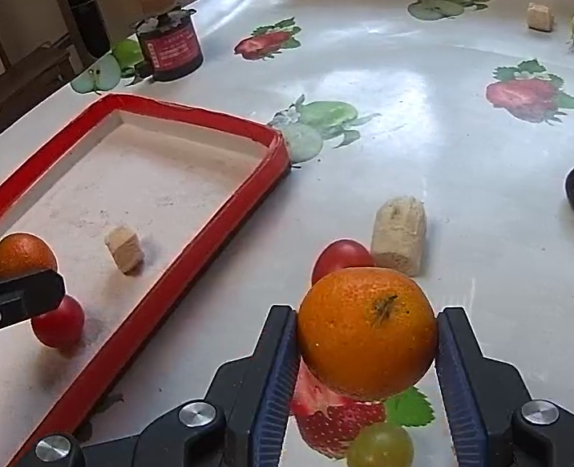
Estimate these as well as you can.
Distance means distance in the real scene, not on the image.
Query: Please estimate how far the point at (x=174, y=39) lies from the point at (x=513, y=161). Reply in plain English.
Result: About 328 mm, straight-line.
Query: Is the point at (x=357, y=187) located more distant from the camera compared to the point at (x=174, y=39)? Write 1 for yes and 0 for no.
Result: 0
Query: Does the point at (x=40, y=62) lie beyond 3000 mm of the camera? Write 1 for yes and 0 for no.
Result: 0
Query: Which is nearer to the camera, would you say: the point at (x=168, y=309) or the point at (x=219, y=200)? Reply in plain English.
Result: That's the point at (x=168, y=309).
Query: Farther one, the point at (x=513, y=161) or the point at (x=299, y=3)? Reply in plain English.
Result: The point at (x=299, y=3) lies farther out.
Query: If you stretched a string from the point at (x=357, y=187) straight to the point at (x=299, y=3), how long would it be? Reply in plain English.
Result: Looks like 336 mm.
